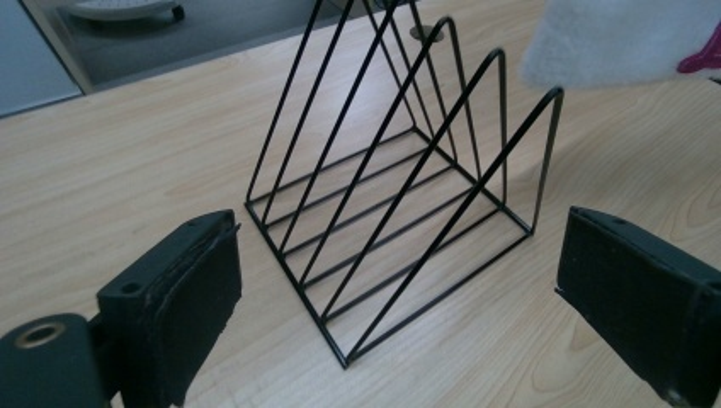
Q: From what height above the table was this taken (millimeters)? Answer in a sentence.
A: The lens's height over the table is 257 mm.
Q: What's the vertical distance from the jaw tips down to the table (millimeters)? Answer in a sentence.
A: The fingertips are 164 mm off the table.
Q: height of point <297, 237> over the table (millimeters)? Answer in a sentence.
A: Relative to the table, the height of point <297, 237> is 0 mm.
